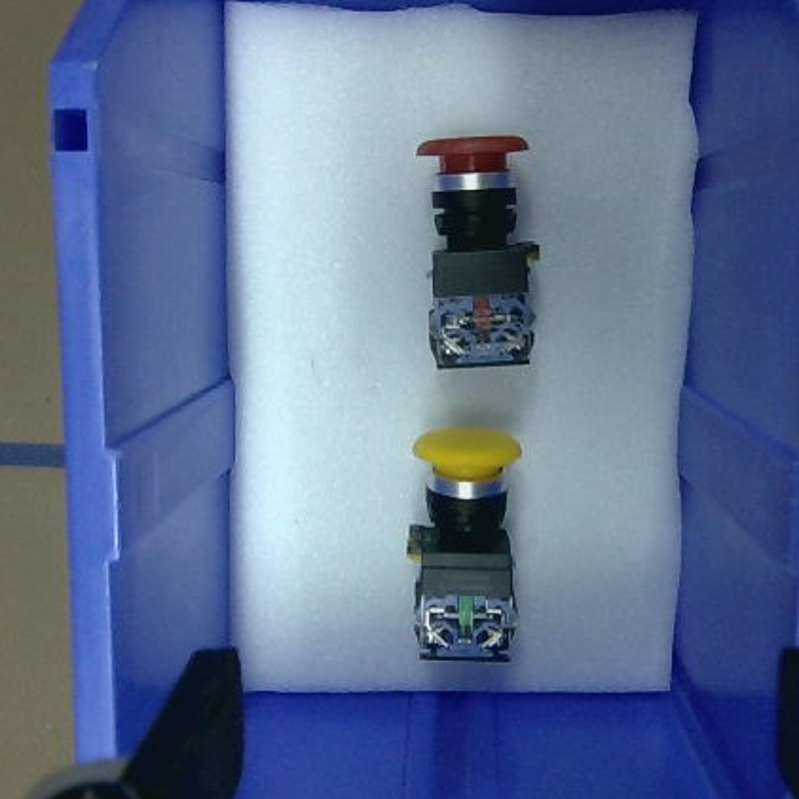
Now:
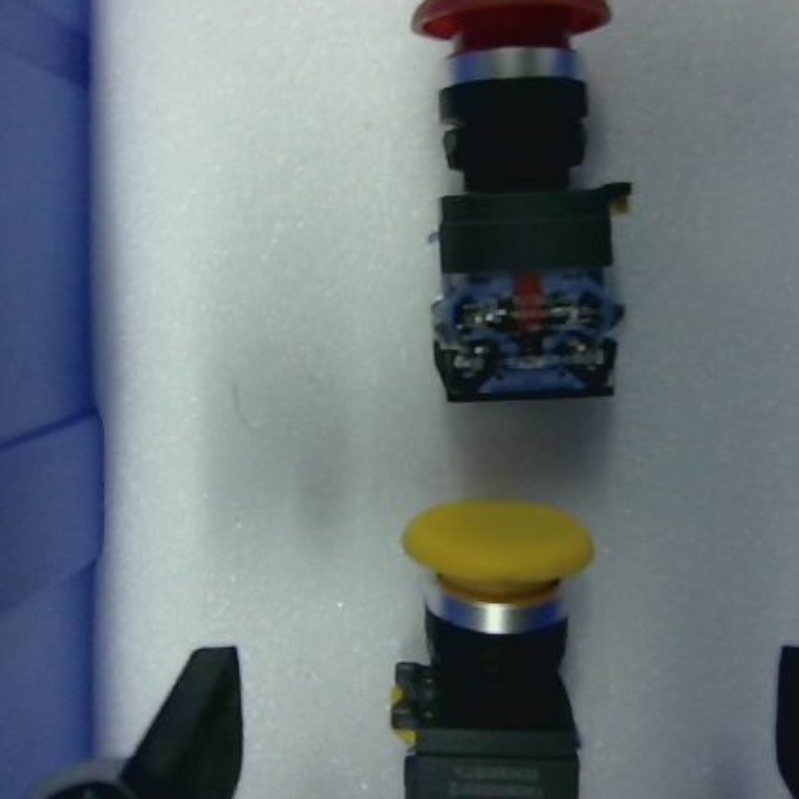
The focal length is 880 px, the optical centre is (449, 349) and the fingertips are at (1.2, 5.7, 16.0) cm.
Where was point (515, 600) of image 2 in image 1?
[477, 479]
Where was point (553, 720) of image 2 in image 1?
[498, 548]
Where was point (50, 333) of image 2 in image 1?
[208, 333]
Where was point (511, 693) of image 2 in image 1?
[475, 533]
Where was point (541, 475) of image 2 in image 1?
[494, 410]
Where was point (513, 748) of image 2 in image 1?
[476, 564]
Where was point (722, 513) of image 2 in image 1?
[602, 433]
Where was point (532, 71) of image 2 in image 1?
[483, 185]
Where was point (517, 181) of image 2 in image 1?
[476, 242]
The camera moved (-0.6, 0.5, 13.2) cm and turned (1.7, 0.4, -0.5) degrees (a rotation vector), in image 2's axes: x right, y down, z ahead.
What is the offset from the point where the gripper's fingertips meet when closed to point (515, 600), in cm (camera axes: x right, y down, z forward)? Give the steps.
Same point in image 1: (477, 479)
Lens distortion: small
With the camera's turn undone = (477, 479) rotated by (-1.7, -0.4, 0.5) degrees = (470, 506)
Shift in y = 506 - 600 = -94 px
Pixels from centre = 506 - 349 = 157 px
Depth = (focal length · move down - pixels from centre · move ahead) / shift = (880 · 0.5 - 157 · 13.2) / (-94) = (440 - 2072.4) / (-94) = -1632.4 / (-94) = 17.4 cm
Right of the camera = (x - centre x) · depth / focal length = (515 - 449) · 17.4 / 880 = 1.3 cm
Down from the camera = (y - centre y) · depth / focal length = (600 - 349) · 17.4 / 880 = 5.0 cm
From the fingertips = (right, down, depth) - fingertips = (1.3, 5.0, 17.4) - (1.2, 5.7, 16.0) = (0.1, -0.7, 1.4) cm
Is that point where the fingertips would close? maybe
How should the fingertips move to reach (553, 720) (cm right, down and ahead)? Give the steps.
Same point in image 1: (498, 548)
Lens distortion: small
With the camera's turn undone = (498, 548) rotated by (-1.7, -0.4, 0.5) degrees = (490, 576)
Shift in y = 576 - 720 = -144 px
Pixels from centre = 576 - 349 = 227 px
Depth = (focal length · move down - pixels from centre · move ahead) / shift = (880 · 0.5 - 227 · 13.2) / (-144) = (440 - 2996.4) / (-144) = -2556.4 / (-144) = 17.8 cm
Right of the camera = (x - centre x) · depth / focal length = (553 - 449) · 17.8 / 880 = 2.1 cm
Down from the camera = (y - centre y) · depth / focal length = (720 - 349) · 17.8 / 880 = 7.5 cm
From the fingertips = (right, down, depth) - fingertips = (2.1, 7.5, 17.8) - (1.2, 5.7, 16.0) = (0.9, 1.8, 1.8) cm
Is that point where the fingertips would close? no
